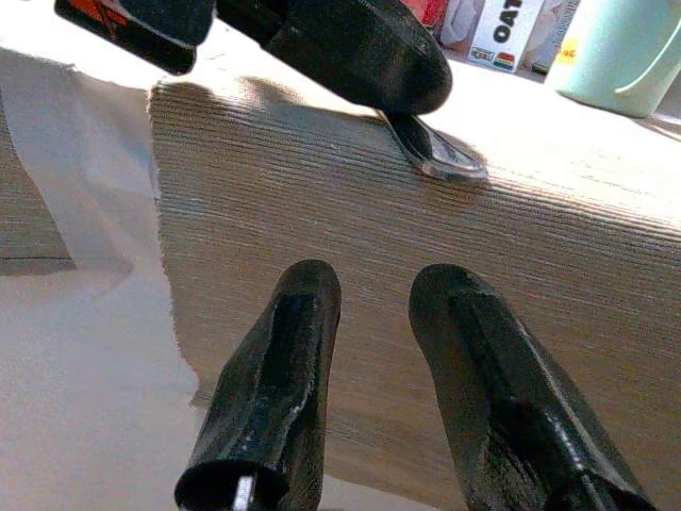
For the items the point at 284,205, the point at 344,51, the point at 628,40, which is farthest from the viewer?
the point at 628,40

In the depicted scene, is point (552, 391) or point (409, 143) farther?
point (409, 143)

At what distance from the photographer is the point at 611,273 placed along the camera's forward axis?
5.10 inches

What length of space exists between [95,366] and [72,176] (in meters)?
0.127

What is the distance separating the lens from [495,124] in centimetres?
18.2

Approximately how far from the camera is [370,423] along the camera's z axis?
7.62 inches

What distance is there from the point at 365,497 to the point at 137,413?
14.0 centimetres

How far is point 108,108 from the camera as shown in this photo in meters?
0.126

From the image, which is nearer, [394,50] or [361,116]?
[394,50]

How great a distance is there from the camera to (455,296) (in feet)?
0.279

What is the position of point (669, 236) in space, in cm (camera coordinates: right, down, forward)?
(9.6, -0.4, 12.3)

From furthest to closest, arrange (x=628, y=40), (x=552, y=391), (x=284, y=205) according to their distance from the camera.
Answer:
(x=628, y=40), (x=284, y=205), (x=552, y=391)

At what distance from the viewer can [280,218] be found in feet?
0.448

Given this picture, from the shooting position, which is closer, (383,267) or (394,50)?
(394,50)

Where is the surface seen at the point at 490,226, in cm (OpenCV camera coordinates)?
(4.5, -0.7, 12.8)

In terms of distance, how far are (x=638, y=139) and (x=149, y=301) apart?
0.262 metres

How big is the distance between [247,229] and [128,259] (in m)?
0.062

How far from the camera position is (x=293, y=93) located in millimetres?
142

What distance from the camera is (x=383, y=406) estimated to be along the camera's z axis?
18.2 cm

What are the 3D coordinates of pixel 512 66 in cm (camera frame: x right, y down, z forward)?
(16.3, -17.4, 40.0)

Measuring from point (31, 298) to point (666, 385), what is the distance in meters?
0.265

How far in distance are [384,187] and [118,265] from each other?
0.383 feet

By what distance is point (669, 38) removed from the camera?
259 millimetres
